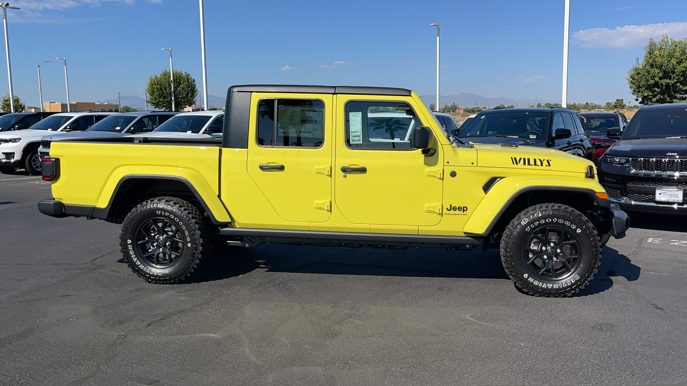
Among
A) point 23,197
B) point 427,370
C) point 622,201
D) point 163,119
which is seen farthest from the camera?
point 163,119

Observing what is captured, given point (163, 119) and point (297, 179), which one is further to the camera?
point (163, 119)

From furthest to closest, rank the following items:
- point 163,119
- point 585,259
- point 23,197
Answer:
1. point 163,119
2. point 23,197
3. point 585,259

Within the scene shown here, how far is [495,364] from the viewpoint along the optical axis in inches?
143

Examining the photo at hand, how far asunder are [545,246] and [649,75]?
104ft

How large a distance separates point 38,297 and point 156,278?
1.02 metres

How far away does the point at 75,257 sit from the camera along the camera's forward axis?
629 centimetres

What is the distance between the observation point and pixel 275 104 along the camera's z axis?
5145 millimetres

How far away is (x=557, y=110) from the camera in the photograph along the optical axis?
32.3 ft

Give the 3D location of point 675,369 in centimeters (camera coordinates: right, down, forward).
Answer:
(216, 115, 355)

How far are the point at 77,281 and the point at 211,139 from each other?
2.05m

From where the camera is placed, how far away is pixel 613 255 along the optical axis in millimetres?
6520

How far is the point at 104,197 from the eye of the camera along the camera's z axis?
5312mm

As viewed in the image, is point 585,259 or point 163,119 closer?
point 585,259

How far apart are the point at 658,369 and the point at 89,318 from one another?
4211 millimetres

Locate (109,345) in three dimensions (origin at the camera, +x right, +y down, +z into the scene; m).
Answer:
(-1.68, 1.10, 3.91)

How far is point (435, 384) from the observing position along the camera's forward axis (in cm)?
337

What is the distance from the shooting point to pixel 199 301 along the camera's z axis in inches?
191

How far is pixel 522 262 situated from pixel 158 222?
11.4 feet

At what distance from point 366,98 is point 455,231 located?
4.86 feet

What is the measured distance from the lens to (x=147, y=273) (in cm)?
526

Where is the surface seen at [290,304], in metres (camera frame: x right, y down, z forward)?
(-0.47, 0.98, 4.78)
